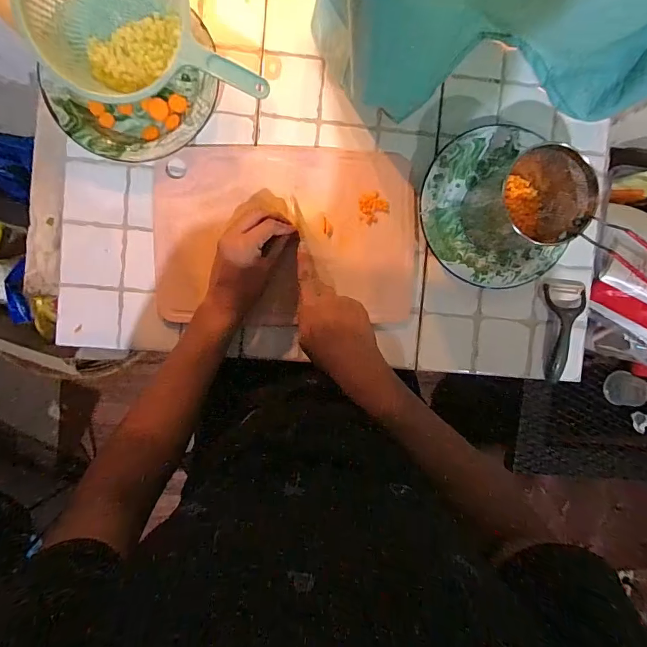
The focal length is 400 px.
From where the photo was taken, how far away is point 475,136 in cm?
53.7

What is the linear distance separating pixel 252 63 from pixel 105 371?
81.2 cm

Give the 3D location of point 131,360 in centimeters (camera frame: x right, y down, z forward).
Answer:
(-49.3, 9.4, 102.5)

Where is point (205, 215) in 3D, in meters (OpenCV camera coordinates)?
(-0.160, -0.147, 0.540)

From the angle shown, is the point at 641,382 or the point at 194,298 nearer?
the point at 194,298

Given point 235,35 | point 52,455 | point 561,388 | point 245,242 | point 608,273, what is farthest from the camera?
point 52,455

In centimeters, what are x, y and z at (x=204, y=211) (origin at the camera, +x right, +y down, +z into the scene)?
(-16.2, -15.2, 53.9)

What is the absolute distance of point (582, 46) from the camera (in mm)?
487

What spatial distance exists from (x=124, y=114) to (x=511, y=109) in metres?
0.527

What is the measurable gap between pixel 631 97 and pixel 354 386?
481 mm

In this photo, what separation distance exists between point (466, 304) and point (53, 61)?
0.611 metres

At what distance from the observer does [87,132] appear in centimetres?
50.9

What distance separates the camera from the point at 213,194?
53.9cm

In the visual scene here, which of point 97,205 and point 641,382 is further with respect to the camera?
point 641,382

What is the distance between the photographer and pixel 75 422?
145.7 cm

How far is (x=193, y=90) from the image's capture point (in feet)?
1.742

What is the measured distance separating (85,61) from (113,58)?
3.3 centimetres

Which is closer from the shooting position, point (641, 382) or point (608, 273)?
point (608, 273)

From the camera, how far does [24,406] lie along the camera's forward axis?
1.371m

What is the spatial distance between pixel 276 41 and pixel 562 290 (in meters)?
0.529

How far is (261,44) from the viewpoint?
538 mm

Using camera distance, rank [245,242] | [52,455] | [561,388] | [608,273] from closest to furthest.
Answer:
[245,242] < [608,273] < [561,388] < [52,455]

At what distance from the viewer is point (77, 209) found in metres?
0.536
